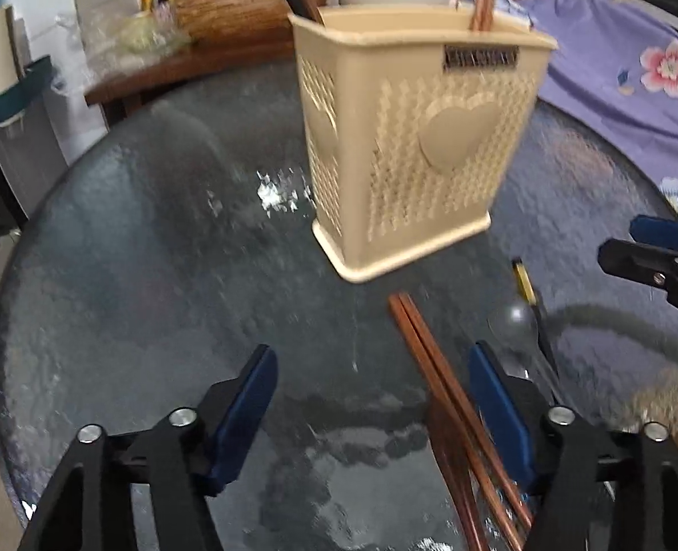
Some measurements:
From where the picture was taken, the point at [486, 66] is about 139 millimetres away.
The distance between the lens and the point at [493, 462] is 154 millimetres.
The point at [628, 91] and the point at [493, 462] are 846 millimetres apart.
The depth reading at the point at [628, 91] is 507 millimetres.
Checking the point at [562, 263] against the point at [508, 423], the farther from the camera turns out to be the point at [562, 263].
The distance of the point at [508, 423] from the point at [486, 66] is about 157 millimetres.
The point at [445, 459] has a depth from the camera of 162 millimetres.
